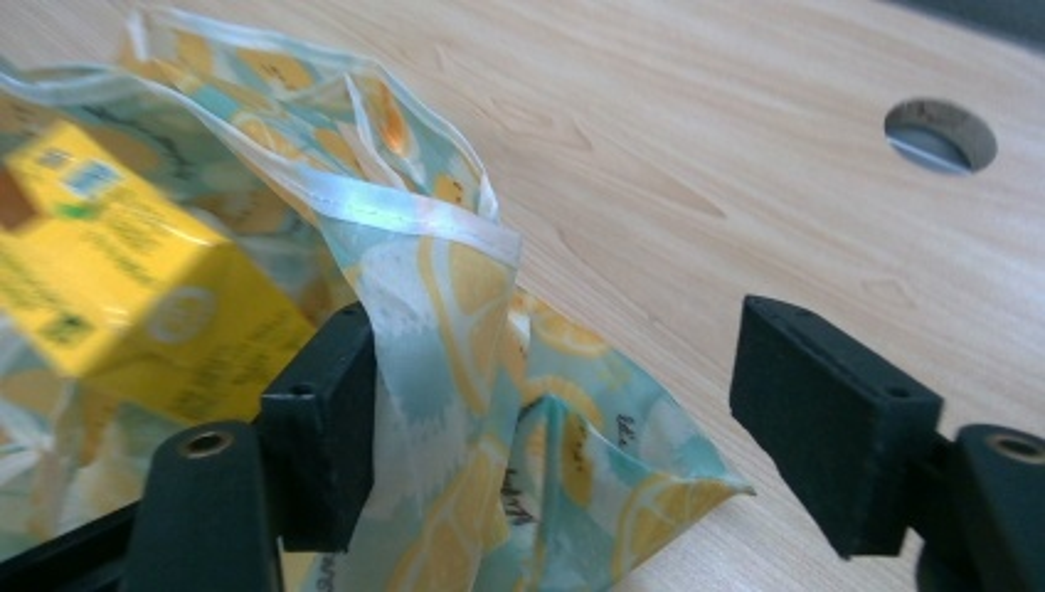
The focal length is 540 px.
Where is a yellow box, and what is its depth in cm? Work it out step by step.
Pixel: (139, 302)
Edge pixels: (65, 374), (186, 212)
Span in the image = sqrt((186 - 65)^2 + (374 - 212)^2) = 202 px
Actual span: about 4.0 cm
Distance from the camera = focal length * actual span / span in the image = 540 * 4.0 / 202 = 10.7 cm
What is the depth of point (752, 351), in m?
0.095
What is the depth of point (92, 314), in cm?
10.7
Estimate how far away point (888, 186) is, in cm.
24.3
